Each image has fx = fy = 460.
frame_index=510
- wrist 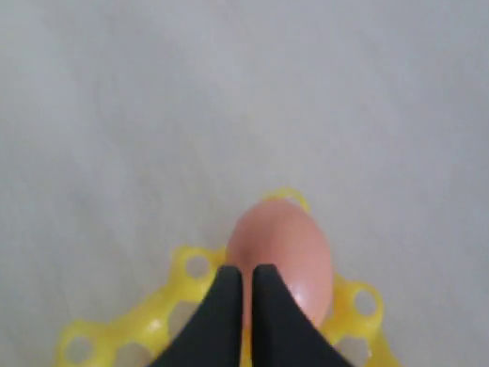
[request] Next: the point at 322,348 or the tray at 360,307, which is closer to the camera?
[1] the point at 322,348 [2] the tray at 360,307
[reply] [1] the point at 322,348
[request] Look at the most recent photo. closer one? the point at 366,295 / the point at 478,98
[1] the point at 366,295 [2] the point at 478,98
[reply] [1] the point at 366,295
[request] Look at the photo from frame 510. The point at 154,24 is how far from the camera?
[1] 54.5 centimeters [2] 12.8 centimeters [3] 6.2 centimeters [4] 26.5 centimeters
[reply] [4] 26.5 centimeters
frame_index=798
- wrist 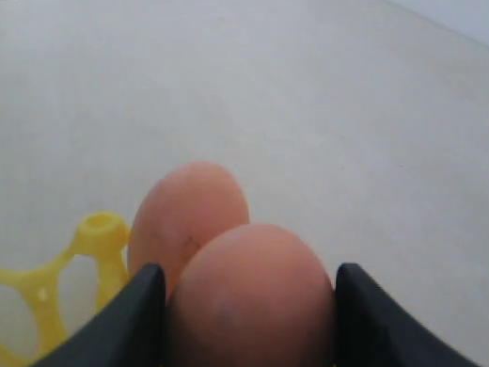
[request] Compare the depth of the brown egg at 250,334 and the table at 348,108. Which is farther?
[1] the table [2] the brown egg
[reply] [1] the table
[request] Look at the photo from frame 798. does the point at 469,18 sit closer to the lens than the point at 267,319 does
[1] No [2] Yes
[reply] [1] No
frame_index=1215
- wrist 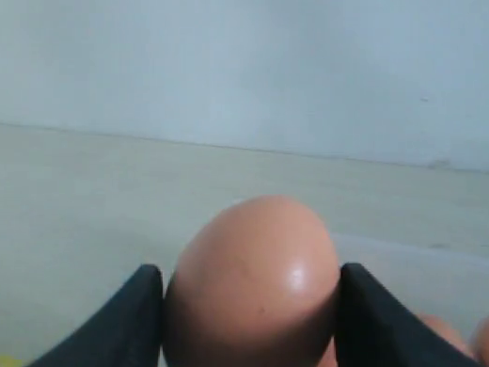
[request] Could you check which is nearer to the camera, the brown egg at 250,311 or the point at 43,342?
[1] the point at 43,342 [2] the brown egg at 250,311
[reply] [2] the brown egg at 250,311
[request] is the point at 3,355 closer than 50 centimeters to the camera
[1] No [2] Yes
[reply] [2] Yes
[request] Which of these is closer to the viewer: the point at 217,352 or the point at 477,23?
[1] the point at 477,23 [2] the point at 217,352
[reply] [2] the point at 217,352
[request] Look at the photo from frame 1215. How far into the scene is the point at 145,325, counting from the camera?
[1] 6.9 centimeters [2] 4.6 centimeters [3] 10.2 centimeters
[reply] [3] 10.2 centimeters
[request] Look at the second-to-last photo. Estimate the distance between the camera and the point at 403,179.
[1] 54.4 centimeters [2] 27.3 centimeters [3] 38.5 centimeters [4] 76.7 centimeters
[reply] [2] 27.3 centimeters
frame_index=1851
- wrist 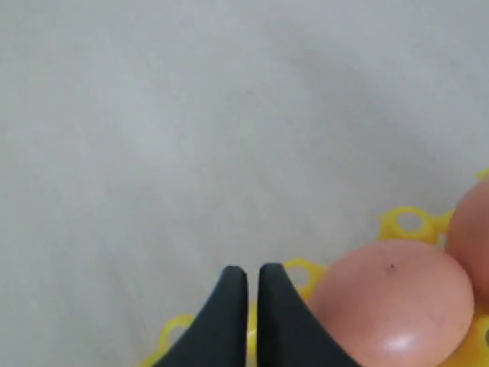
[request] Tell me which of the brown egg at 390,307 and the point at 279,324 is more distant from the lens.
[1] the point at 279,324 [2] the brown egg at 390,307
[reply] [2] the brown egg at 390,307
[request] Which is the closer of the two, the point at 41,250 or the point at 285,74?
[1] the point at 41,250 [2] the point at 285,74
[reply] [1] the point at 41,250
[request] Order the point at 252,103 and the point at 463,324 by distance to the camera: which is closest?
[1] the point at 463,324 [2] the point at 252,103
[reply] [1] the point at 463,324
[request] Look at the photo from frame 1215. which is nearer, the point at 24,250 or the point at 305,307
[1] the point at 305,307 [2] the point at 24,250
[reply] [1] the point at 305,307
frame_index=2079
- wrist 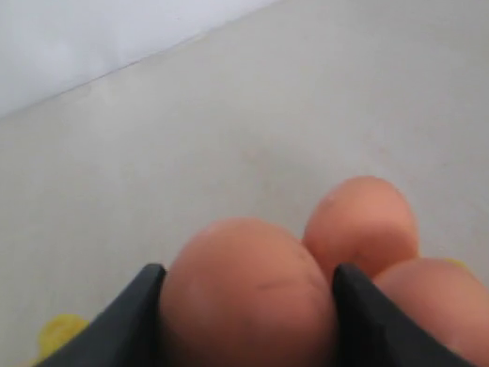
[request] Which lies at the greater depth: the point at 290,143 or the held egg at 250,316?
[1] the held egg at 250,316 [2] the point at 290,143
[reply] [2] the point at 290,143
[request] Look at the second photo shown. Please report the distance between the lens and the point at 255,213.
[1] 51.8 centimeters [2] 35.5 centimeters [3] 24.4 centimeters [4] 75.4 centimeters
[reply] [3] 24.4 centimeters
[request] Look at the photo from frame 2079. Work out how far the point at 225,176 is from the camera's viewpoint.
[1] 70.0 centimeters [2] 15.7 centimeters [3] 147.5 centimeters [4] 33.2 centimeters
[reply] [4] 33.2 centimeters
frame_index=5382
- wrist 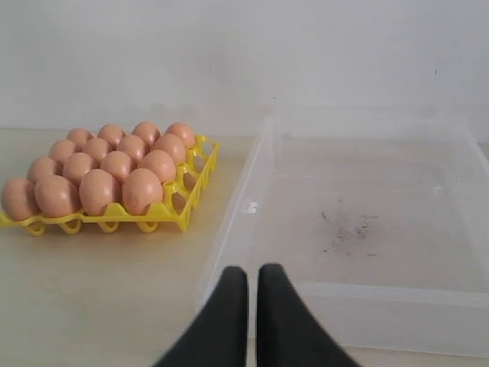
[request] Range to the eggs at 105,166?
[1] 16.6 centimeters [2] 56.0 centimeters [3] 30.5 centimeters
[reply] [2] 56.0 centimeters
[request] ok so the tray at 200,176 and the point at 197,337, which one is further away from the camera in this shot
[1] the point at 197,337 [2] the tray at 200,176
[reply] [2] the tray at 200,176
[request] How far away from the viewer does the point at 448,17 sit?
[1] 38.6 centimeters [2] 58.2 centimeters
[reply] [2] 58.2 centimeters
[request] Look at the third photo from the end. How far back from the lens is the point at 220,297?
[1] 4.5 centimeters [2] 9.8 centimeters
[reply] [2] 9.8 centimeters
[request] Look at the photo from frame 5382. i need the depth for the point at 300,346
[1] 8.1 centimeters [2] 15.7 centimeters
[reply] [1] 8.1 centimeters
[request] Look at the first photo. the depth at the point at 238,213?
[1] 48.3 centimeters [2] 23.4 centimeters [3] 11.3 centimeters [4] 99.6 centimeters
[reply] [2] 23.4 centimeters
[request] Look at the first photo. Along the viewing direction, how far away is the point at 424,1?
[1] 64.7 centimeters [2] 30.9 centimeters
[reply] [2] 30.9 centimeters
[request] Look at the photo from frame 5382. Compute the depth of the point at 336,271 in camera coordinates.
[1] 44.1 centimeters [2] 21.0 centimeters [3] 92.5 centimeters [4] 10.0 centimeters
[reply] [1] 44.1 centimeters
